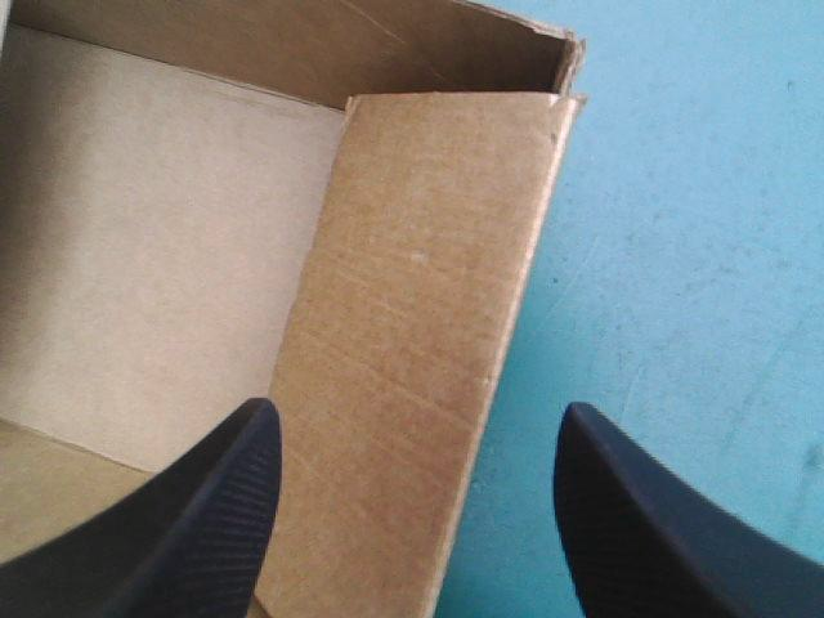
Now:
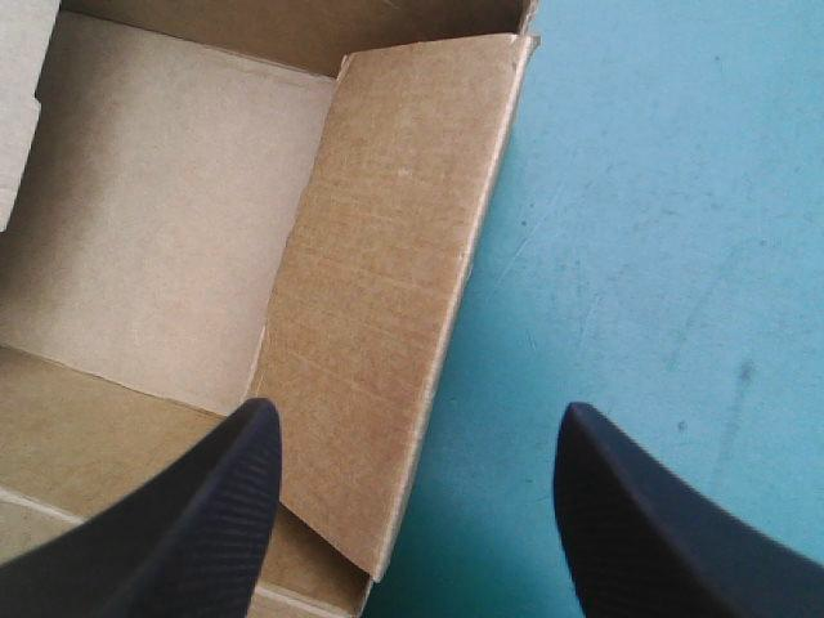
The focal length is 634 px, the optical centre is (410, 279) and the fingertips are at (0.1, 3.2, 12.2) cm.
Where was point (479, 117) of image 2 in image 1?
[509, 201]
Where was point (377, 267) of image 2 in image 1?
[388, 370]
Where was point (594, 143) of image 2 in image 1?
[638, 187]
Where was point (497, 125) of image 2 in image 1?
[532, 214]
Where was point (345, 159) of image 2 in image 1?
[351, 227]
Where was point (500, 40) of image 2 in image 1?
[535, 101]
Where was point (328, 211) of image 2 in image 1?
[333, 289]
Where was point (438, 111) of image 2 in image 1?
[458, 185]
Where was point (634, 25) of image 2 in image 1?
[689, 41]
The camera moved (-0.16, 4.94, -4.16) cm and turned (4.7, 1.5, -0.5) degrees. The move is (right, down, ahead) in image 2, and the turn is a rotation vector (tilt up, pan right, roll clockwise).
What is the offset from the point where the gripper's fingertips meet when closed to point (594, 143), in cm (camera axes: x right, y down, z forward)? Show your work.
In image 1: (638, 187)
Lens distortion: small
With the camera's turn undone = (638, 187) rotated by (-4.7, -1.5, 0.5) degrees = (618, 242)
Disparity in y = 242 - 143 = 99 px
Pixels from centre = 242 - 279 = -37 px
Depth = (focal length * move down - pixels from centre * move ahead) / disparity = (634 * 4.94 - (-37) * (-4.16)) / 99 = (3131.96 - 153.92) / 99 = 2978.04 / 99 = 30.1 cm
Right of the camera = (x - centre x) * depth / focal length = (594 - 410) * 30.1 / 634 = 8.7 cm
Down from the camera = (y - centre y) * depth / focal length = (143 - 279) * 30.1 / 634 = -6.5 cm
Offset = (right, down, depth) - fingertips = (8.7, -6.5, 30.1) - (0.1, 3.2, 12.2) = (8.6, -9.7, 17.9) cm
If I closed now, would that point be between the fingertips? no
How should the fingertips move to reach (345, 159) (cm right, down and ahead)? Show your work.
In image 1: (351, 227)
Lens distortion: small
With the camera's turn undone = (351, 227) rotated by (-4.7, -1.5, 0.5) degrees = (335, 278)
Disparity in y = 278 - 159 = 119 px
Pixels from centre = 278 - 279 = -1 px
Depth = (focal length * move down - pixels from centre * move ahead) / disparity = (634 * 4.94 - (-1) * (-4.16)) / 119 = (3131.96 - 4.16) / 119 = 3127.8 / 119 = 26.3 cm
Right of the camera = (x - centre x) * depth / focal length = (345 - 410) * 26.3 / 634 = -2.7 cm
Down from the camera = (y - centre y) * depth / focal length = (159 - 279) * 26.3 / 634 = -5.0 cm
Offset = (right, down, depth) - fingertips = (-2.7, -5.0, 26.3) - (0.1, 3.2, 12.2) = (-2.8, -8.2, 14.1) cm
If I closed now, would that point be between the fingertips? no
